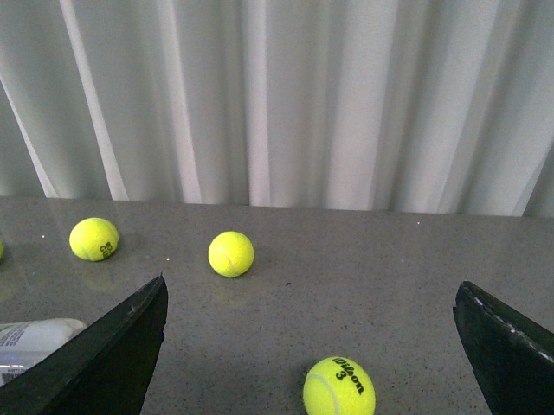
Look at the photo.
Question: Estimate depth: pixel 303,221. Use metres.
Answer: It's about 0.670 m away.

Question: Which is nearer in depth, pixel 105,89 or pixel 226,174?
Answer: Looks like pixel 105,89.

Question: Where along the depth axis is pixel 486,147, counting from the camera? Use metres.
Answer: The depth is 0.668 m.

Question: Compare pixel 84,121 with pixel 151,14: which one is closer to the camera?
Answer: Pretty sure it's pixel 151,14.

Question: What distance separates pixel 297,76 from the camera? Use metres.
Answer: 0.593 m.

